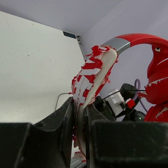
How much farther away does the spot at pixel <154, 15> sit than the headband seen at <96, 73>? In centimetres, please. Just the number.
58.2
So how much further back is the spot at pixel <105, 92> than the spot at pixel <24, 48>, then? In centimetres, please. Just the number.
28.3
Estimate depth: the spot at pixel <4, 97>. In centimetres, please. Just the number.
48.4
